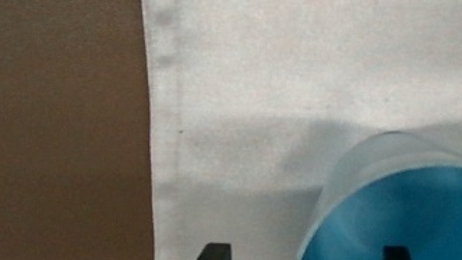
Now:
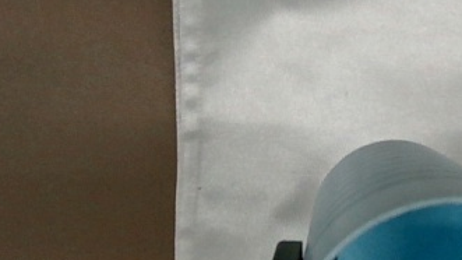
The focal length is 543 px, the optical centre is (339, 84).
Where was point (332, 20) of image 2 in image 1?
out of view
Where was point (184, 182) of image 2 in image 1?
[160, 124]
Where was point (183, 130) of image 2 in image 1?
[155, 54]
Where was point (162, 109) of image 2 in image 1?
[124, 26]
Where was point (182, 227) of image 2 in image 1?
[160, 185]
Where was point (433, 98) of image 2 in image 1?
out of view
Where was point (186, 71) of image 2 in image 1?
out of view
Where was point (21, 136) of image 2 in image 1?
out of view
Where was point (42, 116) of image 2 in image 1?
out of view
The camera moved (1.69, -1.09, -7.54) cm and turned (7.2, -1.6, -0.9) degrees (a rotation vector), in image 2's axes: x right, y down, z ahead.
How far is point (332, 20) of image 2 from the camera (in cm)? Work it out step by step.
Same point in image 1: out of view, so can't triangulate
Depth by eye: about 28.4 cm
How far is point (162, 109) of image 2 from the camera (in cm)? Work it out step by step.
Same point in image 1: (124, 26)
Lens distortion: small
With the camera's turn undone = (124, 26) rotated by (-7.2, 1.6, 0.9) degrees = (143, 92)
Shift in x = 143 - 162 = -19 px
Pixels from centre = 143 - 339 = -196 px
Depth = (focal length * move right - pixels from centre * move ahead) / shift = (543 * 1.69 - (-196) * (-7.54)) / (-19) = (917.67 - 1477.84) / (-19) = -560.17 / (-19) = 29.5 cm
